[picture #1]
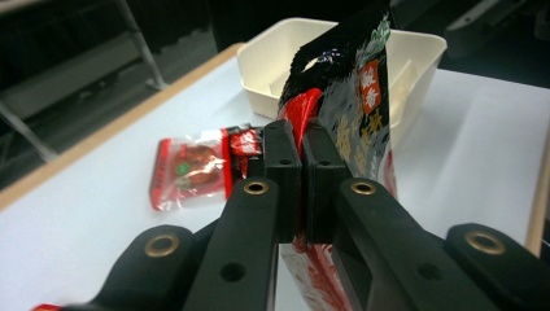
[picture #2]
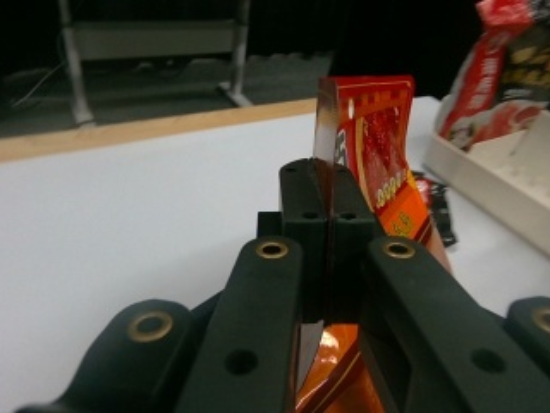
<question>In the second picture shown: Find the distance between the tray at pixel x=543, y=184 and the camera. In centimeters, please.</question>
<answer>48.0 cm</answer>
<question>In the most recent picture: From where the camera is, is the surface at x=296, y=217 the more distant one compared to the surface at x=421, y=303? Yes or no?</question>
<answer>yes</answer>
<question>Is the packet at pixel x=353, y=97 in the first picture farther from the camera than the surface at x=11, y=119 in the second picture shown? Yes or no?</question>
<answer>no</answer>
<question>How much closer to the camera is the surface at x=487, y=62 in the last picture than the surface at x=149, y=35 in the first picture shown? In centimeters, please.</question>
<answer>177.1 cm</answer>
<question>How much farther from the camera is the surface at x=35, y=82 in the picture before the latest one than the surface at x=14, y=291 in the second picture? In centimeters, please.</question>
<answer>112.1 cm</answer>
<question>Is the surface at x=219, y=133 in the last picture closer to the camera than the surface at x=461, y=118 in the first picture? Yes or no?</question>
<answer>no</answer>
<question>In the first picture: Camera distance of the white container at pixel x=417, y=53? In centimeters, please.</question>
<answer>35.4 cm</answer>
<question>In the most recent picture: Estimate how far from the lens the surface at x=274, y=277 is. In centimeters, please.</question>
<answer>7.0 cm</answer>
